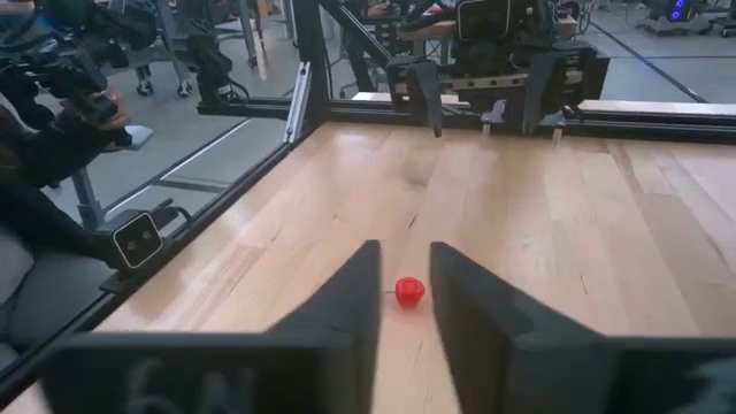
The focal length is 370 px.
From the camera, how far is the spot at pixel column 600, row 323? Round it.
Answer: In this image, the depth of the spot at pixel column 600, row 323 is roughly 0.29 m.
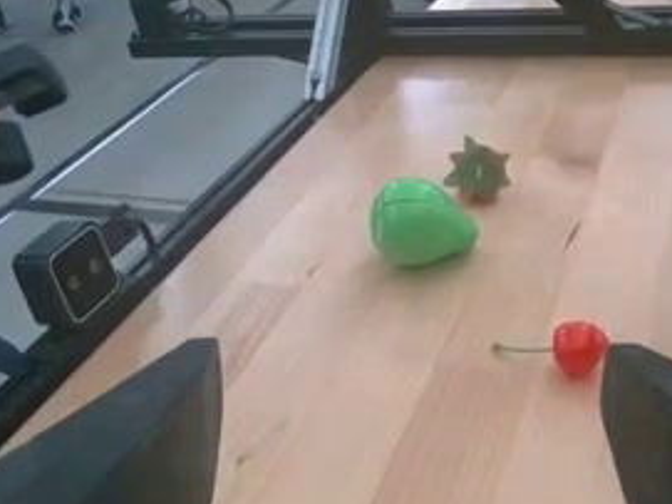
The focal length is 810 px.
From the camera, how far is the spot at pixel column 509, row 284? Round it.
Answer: In this image, the depth of the spot at pixel column 509, row 284 is roughly 0.44 m.
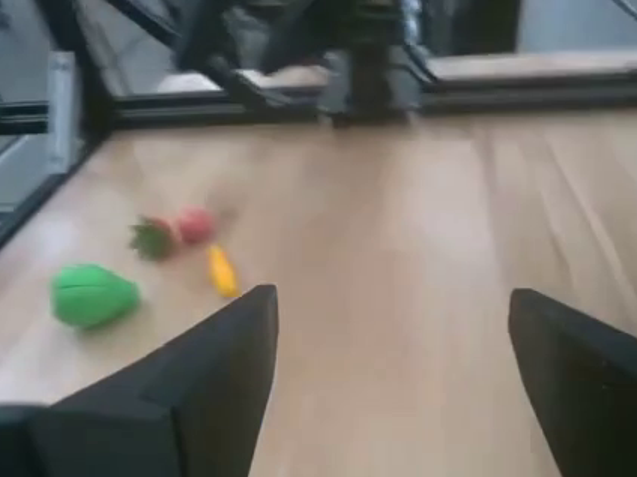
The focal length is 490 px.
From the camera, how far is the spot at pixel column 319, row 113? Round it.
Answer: In this image, the depth of the spot at pixel column 319, row 113 is roughly 0.62 m.
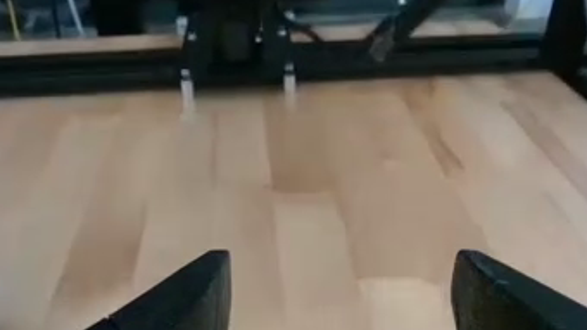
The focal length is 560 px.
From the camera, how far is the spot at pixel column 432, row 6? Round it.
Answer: In this image, the depth of the spot at pixel column 432, row 6 is roughly 0.57 m.
